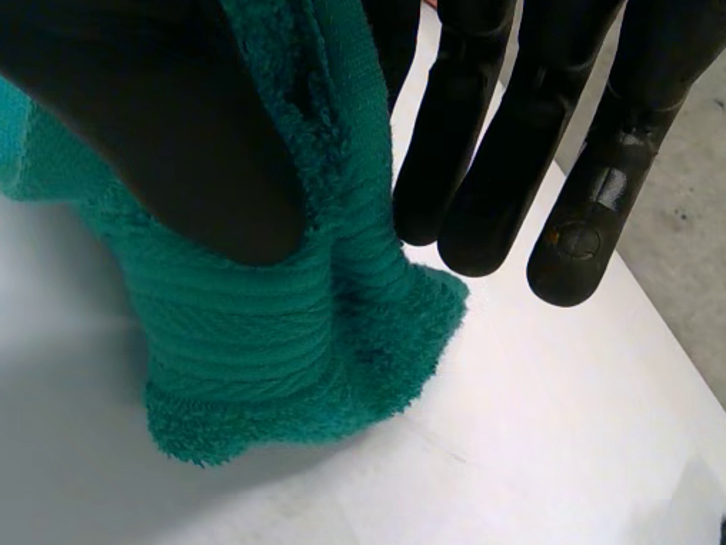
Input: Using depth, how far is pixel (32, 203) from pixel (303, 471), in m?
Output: 0.116 m.
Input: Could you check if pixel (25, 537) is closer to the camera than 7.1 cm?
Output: No.
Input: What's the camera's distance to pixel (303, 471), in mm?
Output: 181 mm.
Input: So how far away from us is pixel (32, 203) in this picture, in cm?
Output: 17.1 cm.
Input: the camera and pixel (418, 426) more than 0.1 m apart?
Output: Yes.
